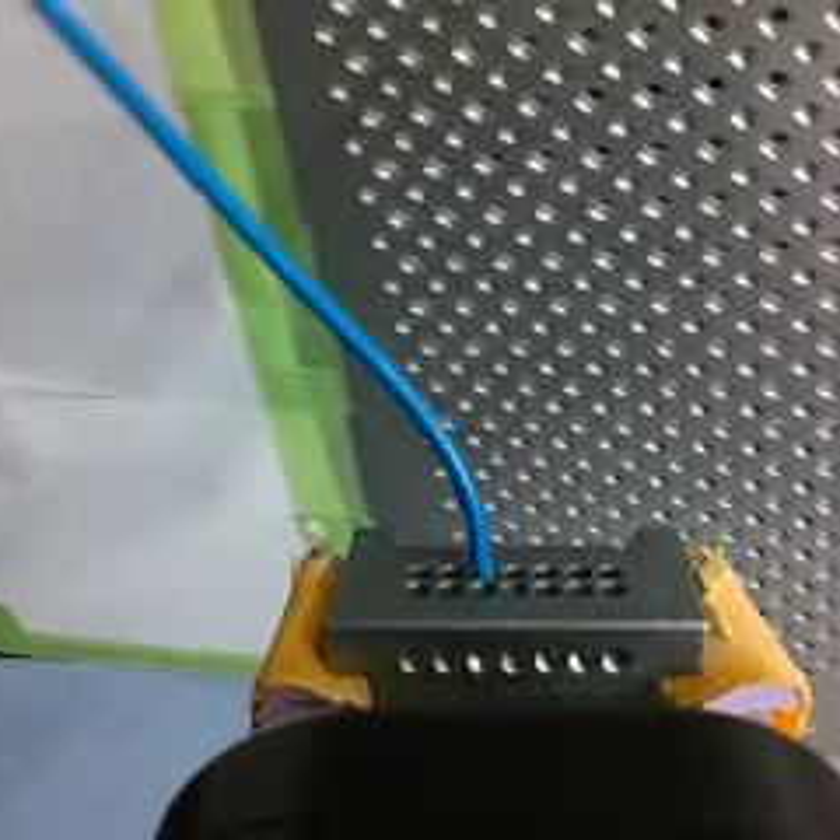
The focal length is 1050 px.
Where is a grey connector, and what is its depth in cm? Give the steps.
Location: (523, 596)
Opposite edges: (327, 616), (705, 616)
Apparent size = 705 − 327 = 378 px
Real size ≈ 4.1 cm
Depth = focal length × real size ÷ apparent size = 1050 × 4.1 ÷ 378 = 11.4 cm
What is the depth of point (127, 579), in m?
0.620
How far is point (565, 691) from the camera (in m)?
0.114
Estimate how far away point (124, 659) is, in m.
0.684
